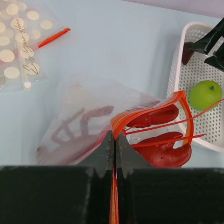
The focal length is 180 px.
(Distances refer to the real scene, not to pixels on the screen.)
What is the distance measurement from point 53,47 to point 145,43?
0.26 m

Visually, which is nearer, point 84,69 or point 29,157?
point 29,157

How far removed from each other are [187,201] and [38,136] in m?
0.39

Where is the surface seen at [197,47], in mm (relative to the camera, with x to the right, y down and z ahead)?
(224, -169, 467)

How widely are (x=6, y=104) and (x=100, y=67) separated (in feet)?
0.76

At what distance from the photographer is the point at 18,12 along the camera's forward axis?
0.44 metres

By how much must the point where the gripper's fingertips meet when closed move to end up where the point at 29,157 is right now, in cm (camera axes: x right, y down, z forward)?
(-16.4, 7.5, 21.1)

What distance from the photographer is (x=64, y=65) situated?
0.44 meters

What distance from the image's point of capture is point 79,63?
0.45m

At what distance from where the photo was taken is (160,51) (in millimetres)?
541

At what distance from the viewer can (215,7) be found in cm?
63.6

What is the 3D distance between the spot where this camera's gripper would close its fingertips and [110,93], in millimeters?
304

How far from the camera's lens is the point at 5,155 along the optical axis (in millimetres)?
351

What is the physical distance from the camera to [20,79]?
39.7cm

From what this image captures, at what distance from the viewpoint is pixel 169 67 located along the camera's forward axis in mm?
529

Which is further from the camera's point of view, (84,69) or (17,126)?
(84,69)

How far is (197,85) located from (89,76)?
11.00 inches

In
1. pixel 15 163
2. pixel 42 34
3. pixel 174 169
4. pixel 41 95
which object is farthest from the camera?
pixel 42 34

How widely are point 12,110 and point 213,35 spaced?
487 mm

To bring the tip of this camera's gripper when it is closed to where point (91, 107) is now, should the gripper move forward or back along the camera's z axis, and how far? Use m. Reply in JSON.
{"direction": "forward", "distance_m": 0.268}

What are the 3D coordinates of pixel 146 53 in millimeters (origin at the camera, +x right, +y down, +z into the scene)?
(99, -172, 523)

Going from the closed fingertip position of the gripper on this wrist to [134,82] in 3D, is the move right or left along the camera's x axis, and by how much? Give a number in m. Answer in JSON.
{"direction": "right", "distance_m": 0.057}

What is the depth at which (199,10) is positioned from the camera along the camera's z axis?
25.42 inches

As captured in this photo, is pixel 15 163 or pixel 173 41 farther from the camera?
pixel 173 41

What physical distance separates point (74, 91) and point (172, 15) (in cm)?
45.2

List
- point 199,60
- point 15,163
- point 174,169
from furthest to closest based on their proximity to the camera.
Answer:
point 199,60 → point 15,163 → point 174,169

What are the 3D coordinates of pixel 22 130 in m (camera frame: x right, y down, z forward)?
(-0.182, 0.038, 0.372)
